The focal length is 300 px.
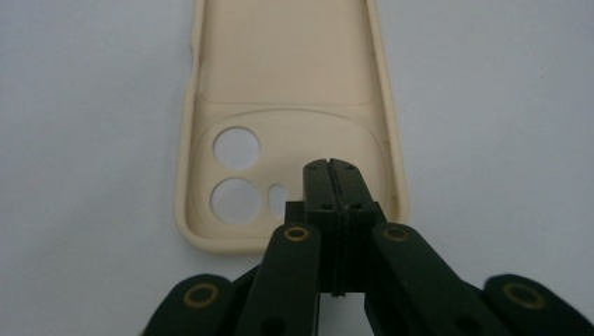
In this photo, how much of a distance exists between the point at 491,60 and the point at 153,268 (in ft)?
0.559

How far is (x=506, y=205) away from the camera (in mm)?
121

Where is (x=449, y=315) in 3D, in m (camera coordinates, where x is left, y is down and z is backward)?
(-0.023, 0.022, -0.046)

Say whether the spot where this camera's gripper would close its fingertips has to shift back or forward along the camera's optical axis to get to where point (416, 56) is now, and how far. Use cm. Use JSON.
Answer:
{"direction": "forward", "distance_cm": 2.8}

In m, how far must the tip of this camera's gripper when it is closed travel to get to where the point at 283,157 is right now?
0.019

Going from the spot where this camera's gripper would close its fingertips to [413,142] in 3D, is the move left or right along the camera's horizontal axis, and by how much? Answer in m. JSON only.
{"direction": "right", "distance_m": 0.038}

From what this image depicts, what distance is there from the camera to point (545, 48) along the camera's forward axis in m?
0.151

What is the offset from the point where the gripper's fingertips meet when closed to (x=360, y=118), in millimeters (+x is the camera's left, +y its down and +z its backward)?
(-14, -26, -6)

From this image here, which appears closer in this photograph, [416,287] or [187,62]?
[416,287]

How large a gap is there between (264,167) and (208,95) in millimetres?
35

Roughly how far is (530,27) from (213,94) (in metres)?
0.163

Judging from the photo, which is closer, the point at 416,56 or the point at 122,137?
the point at 122,137

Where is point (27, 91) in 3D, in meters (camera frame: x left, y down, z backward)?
(0.103, -0.029, -0.115)

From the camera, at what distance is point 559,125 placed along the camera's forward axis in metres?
0.137

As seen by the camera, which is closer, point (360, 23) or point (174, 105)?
point (174, 105)

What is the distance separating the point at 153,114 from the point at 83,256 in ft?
0.182

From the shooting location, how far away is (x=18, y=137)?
0.359 ft

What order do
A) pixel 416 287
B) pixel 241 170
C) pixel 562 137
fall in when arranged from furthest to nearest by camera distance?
pixel 562 137 > pixel 241 170 > pixel 416 287

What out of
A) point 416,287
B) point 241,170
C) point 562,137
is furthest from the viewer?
point 562,137

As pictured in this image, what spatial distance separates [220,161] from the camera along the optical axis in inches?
4.16

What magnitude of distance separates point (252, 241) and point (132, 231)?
0.043 m

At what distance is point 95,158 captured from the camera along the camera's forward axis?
110 millimetres

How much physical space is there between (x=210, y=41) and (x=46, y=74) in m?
0.065

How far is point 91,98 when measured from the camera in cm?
11.7

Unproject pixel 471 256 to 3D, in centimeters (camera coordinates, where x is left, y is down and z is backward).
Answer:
(-6.6, 3.4, -11.3)

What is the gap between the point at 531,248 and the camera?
0.383ft

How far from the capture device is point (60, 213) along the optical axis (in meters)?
0.102
